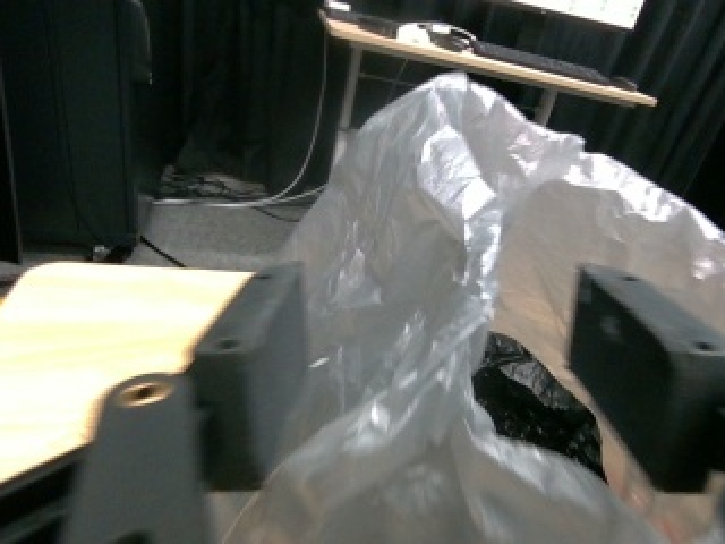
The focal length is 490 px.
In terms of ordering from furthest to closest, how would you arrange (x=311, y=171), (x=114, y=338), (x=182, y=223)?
(x=311, y=171), (x=182, y=223), (x=114, y=338)

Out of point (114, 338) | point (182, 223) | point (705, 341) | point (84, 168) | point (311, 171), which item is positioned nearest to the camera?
point (705, 341)

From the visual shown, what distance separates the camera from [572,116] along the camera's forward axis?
6.707ft

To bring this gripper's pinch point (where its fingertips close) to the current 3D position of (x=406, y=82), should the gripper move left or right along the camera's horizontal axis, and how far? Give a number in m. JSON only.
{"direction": "right", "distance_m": 0.147}

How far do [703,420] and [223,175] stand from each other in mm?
2131

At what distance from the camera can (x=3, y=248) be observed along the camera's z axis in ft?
4.036

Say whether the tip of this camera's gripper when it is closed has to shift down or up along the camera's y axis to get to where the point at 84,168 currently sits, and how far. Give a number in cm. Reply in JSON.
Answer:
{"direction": "up", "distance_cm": 27.2}

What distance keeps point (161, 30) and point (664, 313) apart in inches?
69.91

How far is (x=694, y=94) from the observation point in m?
2.101

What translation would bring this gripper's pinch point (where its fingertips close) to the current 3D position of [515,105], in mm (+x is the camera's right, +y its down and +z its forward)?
(557, -630, 1693)

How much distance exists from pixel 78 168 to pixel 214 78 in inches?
29.78

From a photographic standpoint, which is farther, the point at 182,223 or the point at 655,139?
the point at 655,139

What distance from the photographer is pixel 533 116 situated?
1816 mm

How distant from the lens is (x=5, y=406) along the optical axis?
0.296m

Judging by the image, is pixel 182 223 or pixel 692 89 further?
pixel 692 89

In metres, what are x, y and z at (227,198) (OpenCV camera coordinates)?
(-0.520, -0.285, 1.942)

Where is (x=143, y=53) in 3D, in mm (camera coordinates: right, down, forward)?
(-527, -529, 1216)

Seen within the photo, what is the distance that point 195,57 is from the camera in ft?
5.925

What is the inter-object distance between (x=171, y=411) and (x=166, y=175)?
208.9 centimetres

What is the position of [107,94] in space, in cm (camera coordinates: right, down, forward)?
(-60.8, -42.6, 120.8)

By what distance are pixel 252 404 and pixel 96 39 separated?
1.330 meters

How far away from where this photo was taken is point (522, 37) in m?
1.809

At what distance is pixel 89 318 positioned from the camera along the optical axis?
368 millimetres

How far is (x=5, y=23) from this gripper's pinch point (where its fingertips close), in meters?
1.321

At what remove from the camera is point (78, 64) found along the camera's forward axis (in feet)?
3.788

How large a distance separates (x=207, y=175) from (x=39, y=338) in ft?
5.931

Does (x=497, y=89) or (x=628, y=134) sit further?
(x=628, y=134)
